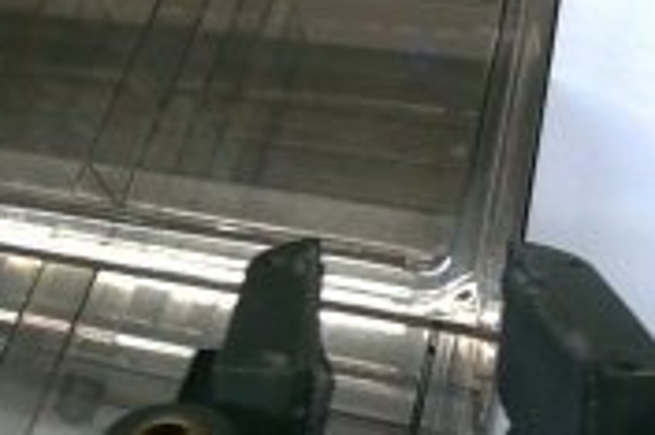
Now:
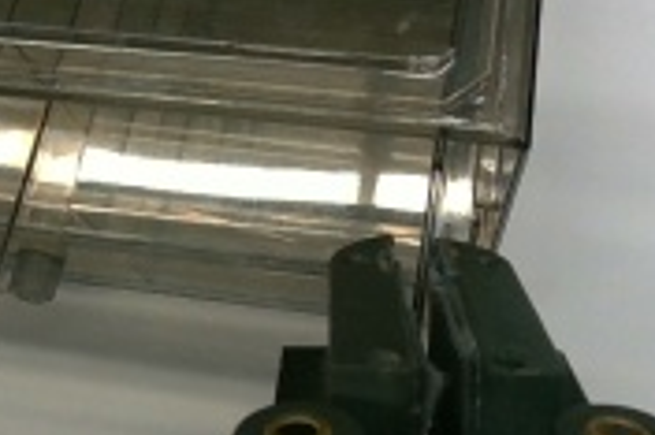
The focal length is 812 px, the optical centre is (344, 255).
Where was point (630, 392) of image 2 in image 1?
out of view
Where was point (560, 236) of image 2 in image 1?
hidden
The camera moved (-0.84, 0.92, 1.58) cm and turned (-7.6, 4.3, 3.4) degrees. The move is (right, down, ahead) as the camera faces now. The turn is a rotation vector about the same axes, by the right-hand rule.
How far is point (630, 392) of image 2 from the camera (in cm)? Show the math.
Match in image 1: out of view, so can't triangulate
Estimated depth ≈ 19.3 cm
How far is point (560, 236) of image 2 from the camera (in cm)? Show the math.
Match in image 1: hidden, so can't triangulate
Estimated depth ≈ 20.7 cm
